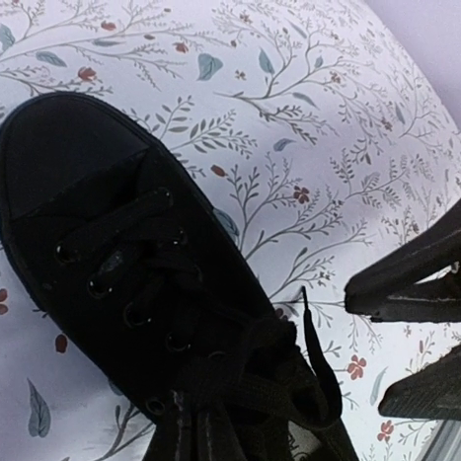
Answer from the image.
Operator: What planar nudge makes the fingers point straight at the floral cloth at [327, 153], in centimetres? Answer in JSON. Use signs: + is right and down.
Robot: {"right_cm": 10.3, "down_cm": -3.8}
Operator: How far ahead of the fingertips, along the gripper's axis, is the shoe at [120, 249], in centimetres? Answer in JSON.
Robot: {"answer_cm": 3.7}
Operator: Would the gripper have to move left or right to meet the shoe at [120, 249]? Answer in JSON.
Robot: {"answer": "left"}
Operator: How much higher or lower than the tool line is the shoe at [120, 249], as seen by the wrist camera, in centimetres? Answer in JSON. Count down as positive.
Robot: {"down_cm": -3.3}
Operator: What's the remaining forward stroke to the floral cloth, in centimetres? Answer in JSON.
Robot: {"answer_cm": 18.5}
